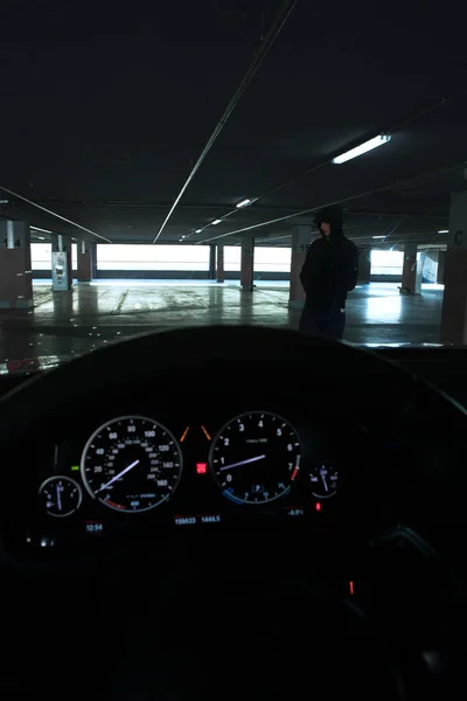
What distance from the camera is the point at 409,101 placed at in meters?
6.12

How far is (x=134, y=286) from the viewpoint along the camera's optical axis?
34.9 metres

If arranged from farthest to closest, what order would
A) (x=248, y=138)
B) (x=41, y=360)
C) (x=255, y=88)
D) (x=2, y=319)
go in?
(x=2, y=319), (x=248, y=138), (x=255, y=88), (x=41, y=360)

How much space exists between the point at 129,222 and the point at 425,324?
1347cm

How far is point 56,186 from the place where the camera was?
531 inches

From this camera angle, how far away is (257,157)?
30.7 feet

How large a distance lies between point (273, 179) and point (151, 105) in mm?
5887

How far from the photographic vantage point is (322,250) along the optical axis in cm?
578

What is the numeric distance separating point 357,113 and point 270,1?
3.20 meters

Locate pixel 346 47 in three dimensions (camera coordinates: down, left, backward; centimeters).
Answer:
(-257, -96, -455)

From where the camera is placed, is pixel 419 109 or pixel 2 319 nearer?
pixel 419 109

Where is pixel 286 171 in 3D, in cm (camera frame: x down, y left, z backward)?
(-363, -107, -1087)

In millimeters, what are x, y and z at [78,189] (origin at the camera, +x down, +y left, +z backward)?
(-4225, 4071, -14133)

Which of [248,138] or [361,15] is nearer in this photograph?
[361,15]

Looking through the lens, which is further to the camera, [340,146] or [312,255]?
[340,146]

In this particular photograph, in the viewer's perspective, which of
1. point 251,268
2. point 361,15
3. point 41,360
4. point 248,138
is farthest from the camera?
point 251,268

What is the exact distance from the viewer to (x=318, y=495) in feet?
5.62

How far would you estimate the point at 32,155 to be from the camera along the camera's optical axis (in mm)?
9617

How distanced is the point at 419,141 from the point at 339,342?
8.01 metres

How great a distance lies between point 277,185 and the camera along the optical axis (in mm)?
12758

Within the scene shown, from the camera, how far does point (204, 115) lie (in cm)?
672

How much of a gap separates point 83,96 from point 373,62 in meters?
3.18

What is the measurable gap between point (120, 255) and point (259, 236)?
18210 millimetres
